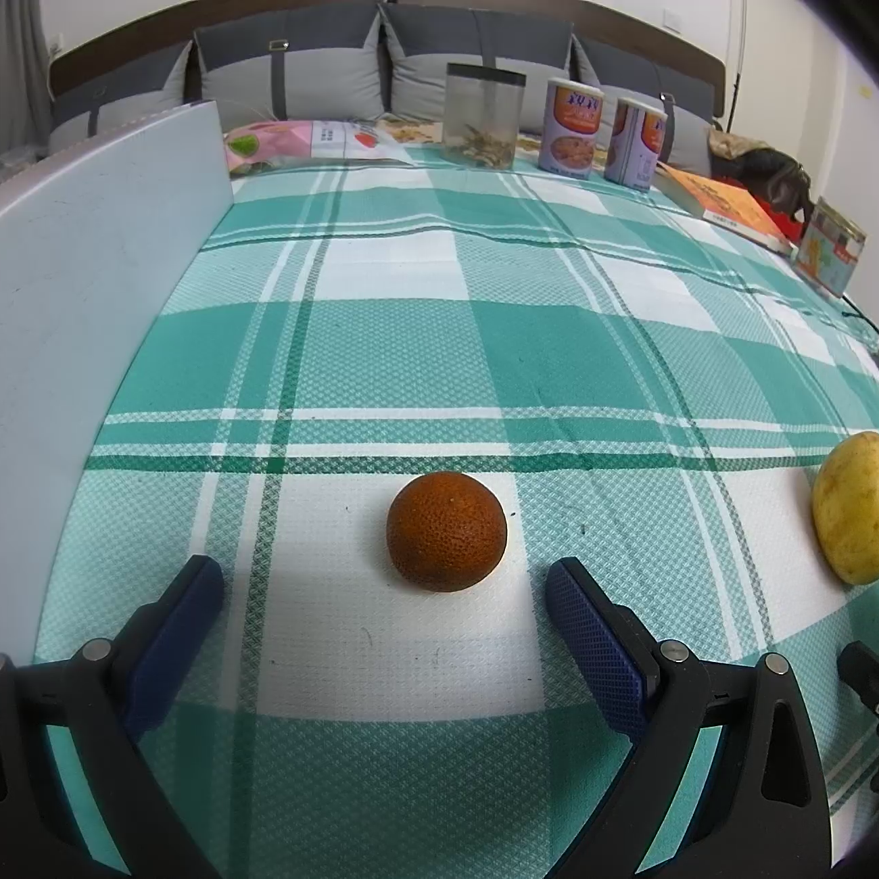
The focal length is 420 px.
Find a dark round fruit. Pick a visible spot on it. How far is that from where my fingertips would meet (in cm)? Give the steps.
Where the fingertips would meet: at (379, 555), depth ≈ 13.1 cm
Dark round fruit: at (443, 526), depth ≈ 9.8 cm
Ahead = object depth - fingertip depth = 9.8 - 13.1 = -3.3 cm
Right of the fingertips ≈ 1.5 cm
Down from the fingertips ≈ -1.6 cm
Straight-line distance = √(ahead² + right² + down²) = √((-3.3)² + 1.5² + (-1.6)²) = 4.0 cm
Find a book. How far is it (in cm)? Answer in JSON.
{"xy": [698, 203], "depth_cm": 33.0}
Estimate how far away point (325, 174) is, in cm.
33.7
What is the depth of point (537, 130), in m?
0.910
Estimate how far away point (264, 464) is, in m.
0.137
